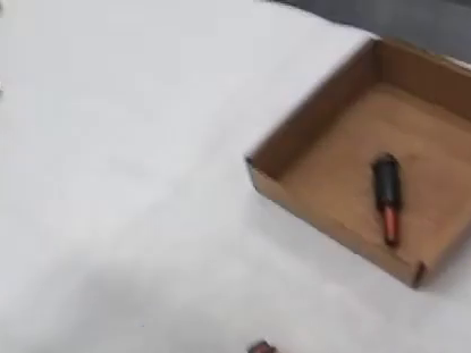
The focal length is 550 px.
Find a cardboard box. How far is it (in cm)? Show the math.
Position in the image: (460, 129)
Edge pixels: (325, 232), (461, 66)
Size in pixels = √((461 - 325)² + (232 - 66)²) = 215 px
Real size ≈ 16.4 cm
Distance from the camera = focal length · real size / size in pixels = 550 · 16.4 / 215 = 42.0 cm
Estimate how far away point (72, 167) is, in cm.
45.7
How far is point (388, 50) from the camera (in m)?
0.44
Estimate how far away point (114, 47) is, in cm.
52.8
